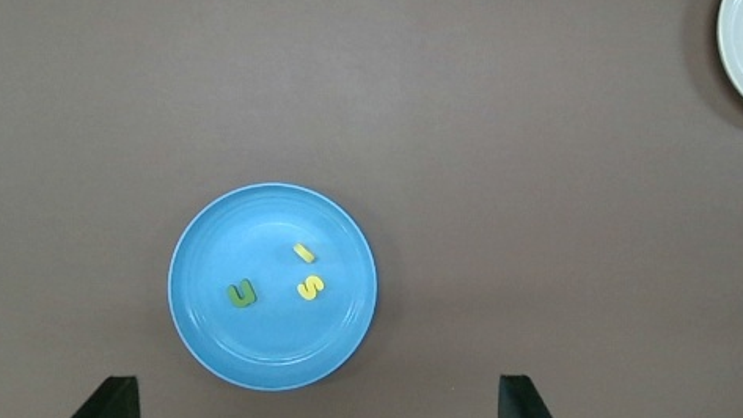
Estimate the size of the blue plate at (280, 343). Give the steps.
True size ~ 19.8 cm
Opposite edges: (168, 287), (376, 287)
Size in the image = 376 - 168 = 208 px
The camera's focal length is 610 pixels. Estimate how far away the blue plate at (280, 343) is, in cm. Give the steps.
Distance = focal length * true size / size in the image = 610 * 19.8 / 208 = 58.1 cm
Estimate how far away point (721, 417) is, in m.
0.618
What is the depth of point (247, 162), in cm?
60.4
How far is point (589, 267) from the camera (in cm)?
61.5
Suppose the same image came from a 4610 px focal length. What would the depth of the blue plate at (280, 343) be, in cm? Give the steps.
Distance = focal length * true size / size in the image = 4610 * 19.8 / 208 = 438.8 cm
